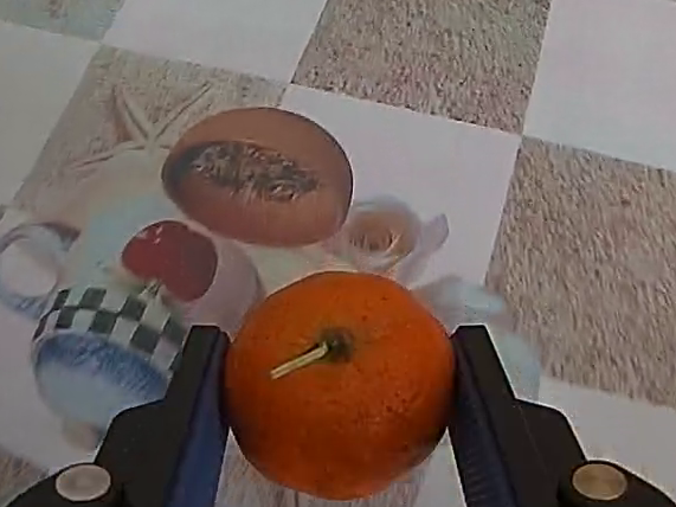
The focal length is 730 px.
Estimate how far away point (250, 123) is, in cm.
19.9
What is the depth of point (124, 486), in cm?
8.1
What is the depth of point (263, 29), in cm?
21.5
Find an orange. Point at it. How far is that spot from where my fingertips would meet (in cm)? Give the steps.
Where the fingertips would meet: pixel (336, 361), depth ≈ 12.9 cm
Orange: pixel (336, 429), depth ≈ 10.0 cm
Forward = object depth - fingertip depth = 10.0 - 12.9 = -2.9 cm
Right of the fingertips ≈ 0.0 cm
Down from the fingertips ≈ 0.2 cm
Total distance = √(forward² + right² + down²) = √((-2.9)² + 0.0² + 0.2²) = 2.9 cm
